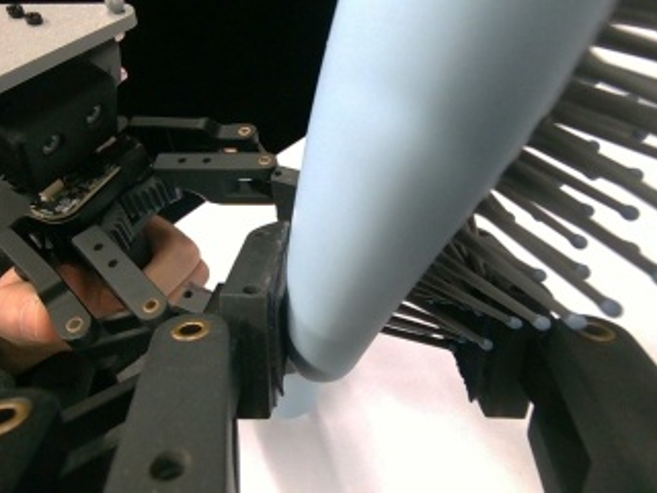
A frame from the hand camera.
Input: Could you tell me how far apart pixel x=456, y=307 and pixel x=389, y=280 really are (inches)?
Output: It comes to 1.0 in.
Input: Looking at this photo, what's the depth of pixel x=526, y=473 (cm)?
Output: That's 16.6 cm.
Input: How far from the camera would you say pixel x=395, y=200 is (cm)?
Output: I'd say 5.2 cm.
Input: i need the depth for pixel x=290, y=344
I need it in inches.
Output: Pixel x=290, y=344 sits about 3.5 in away.
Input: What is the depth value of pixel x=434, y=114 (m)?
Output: Maybe 0.044 m.
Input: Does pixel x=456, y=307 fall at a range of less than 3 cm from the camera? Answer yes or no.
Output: No.
